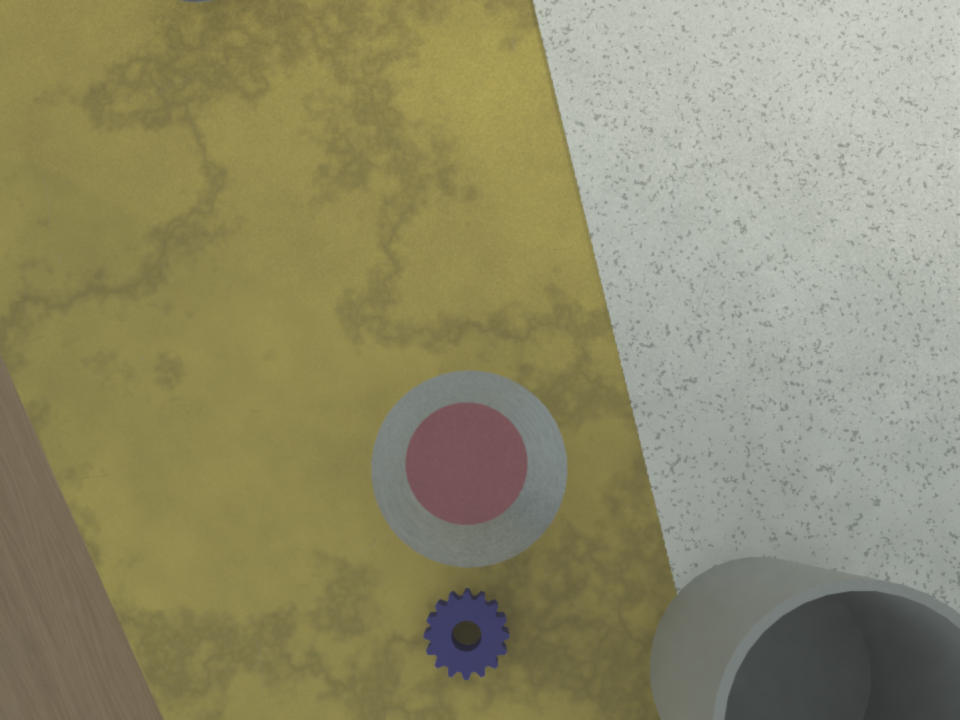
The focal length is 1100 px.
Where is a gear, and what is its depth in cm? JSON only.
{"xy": [458, 651], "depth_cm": 38.0}
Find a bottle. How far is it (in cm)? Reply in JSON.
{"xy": [469, 468], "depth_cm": 26.8}
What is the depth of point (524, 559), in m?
0.40
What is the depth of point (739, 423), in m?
0.41
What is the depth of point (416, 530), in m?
0.30
